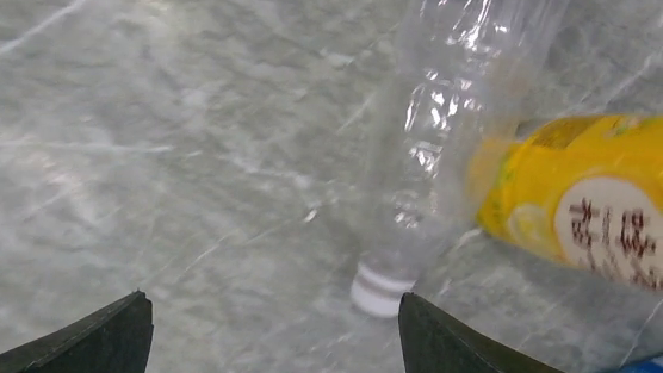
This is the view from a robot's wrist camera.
From the camera's view, which of left or right makes the statement 'the yellow juice bottle at x=574, y=196 lies to the ___ of the white cap at x=375, y=293' true?
[1] right
[2] left
-> [1]
From the middle of the image, which direction, right or left, should a sideways sweep go so that it reaches the border having never met the yellow juice bottle at x=574, y=196?
[1] right
[2] left
-> [2]
